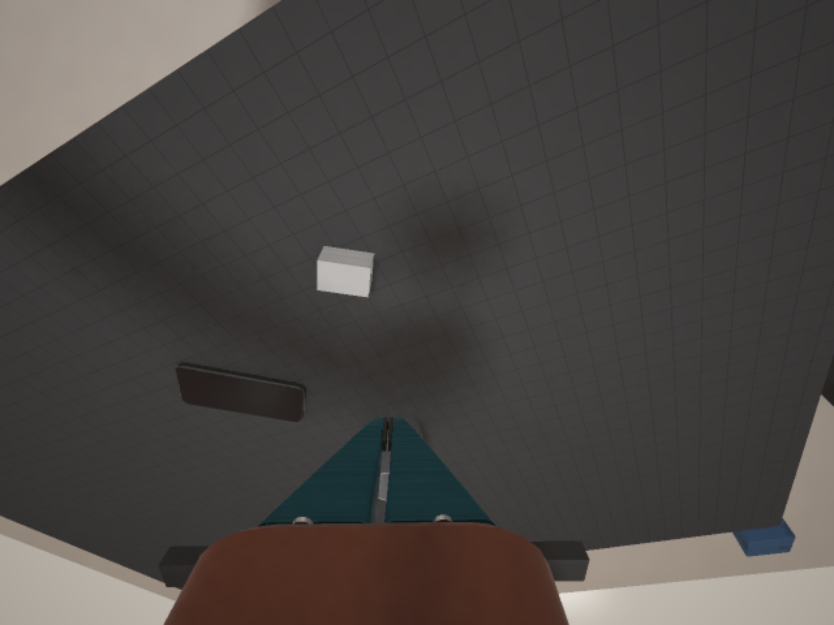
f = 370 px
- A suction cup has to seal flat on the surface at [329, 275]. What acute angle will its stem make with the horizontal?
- 90°
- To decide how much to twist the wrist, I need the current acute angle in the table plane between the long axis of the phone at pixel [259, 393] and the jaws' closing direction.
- 14°
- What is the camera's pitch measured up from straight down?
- 38°
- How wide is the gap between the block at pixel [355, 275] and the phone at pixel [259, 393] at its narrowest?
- 15.6 cm
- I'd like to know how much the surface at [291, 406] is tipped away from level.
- 0°
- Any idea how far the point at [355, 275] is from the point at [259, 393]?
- 21.9 cm
